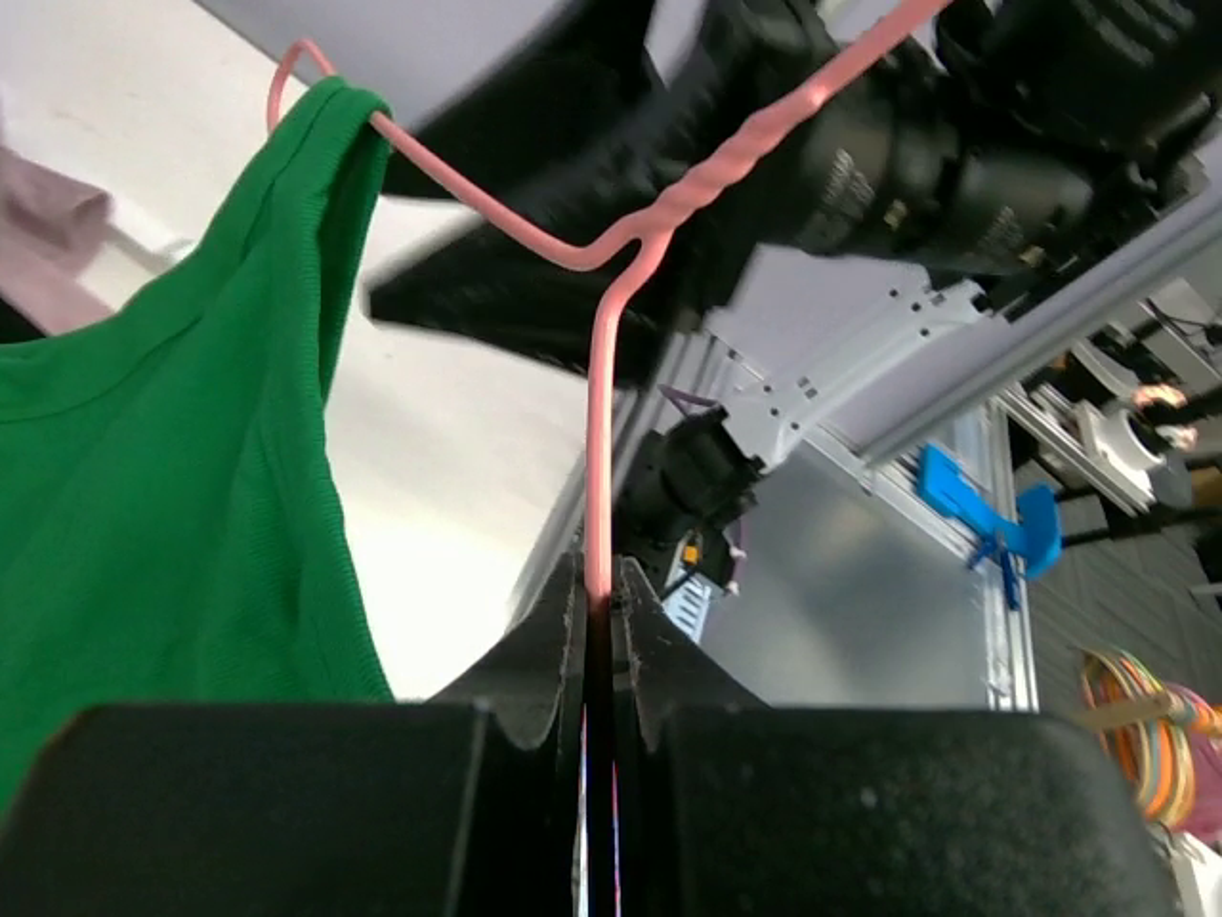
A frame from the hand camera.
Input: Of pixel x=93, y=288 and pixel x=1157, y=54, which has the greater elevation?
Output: Pixel x=1157, y=54.
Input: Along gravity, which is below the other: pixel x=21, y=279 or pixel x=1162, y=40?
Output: Pixel x=21, y=279.
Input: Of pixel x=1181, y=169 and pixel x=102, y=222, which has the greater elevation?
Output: Pixel x=1181, y=169.
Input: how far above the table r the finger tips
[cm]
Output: 38.0 cm.
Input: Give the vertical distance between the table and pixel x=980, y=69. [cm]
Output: 45.9 cm.
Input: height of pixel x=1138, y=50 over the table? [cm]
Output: 48.6 cm.
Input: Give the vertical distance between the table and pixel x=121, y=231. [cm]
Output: 1.7 cm.
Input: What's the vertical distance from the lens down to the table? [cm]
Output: 49.5 cm.
